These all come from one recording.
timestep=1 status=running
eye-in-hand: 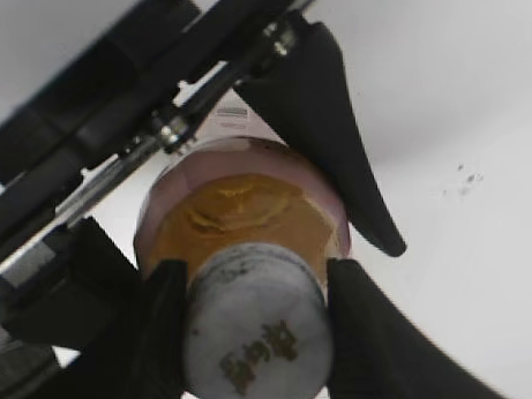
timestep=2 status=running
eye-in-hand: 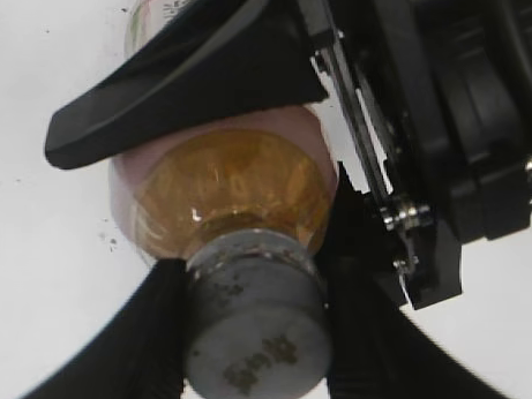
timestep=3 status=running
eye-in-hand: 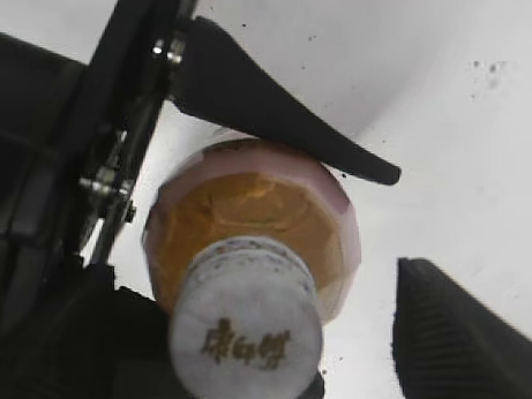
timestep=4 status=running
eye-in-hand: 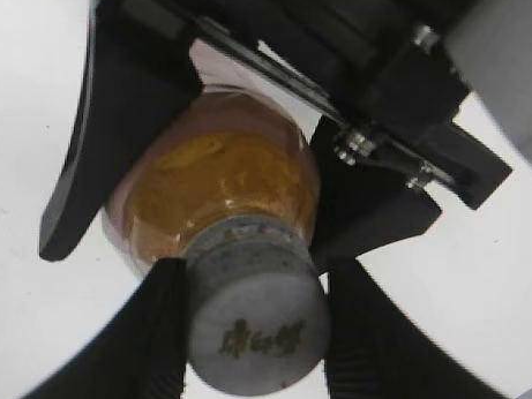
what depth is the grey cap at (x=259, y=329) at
10.4 centimeters
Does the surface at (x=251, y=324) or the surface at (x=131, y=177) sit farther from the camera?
the surface at (x=131, y=177)
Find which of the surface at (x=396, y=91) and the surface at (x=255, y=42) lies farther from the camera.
the surface at (x=255, y=42)
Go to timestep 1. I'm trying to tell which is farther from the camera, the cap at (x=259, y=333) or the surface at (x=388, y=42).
the surface at (x=388, y=42)
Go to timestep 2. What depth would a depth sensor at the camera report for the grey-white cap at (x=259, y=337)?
9.9 centimeters
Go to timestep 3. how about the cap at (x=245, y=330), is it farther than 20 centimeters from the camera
nope
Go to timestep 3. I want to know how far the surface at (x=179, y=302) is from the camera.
10.4 centimeters
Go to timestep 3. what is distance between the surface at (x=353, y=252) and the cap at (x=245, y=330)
6.5 centimeters
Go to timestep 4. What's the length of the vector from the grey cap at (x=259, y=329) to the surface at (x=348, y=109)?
5.3 centimeters
